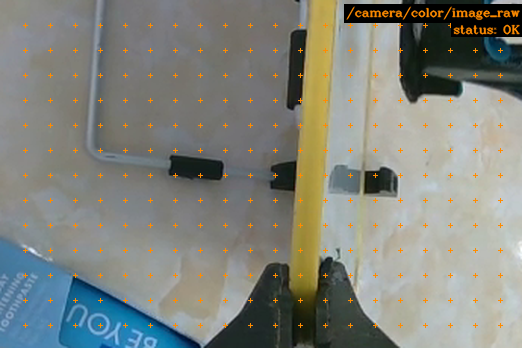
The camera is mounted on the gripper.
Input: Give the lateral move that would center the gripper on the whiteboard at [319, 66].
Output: Right by 0.2 centimeters
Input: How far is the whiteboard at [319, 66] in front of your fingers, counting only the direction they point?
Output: ~1.5 centimeters
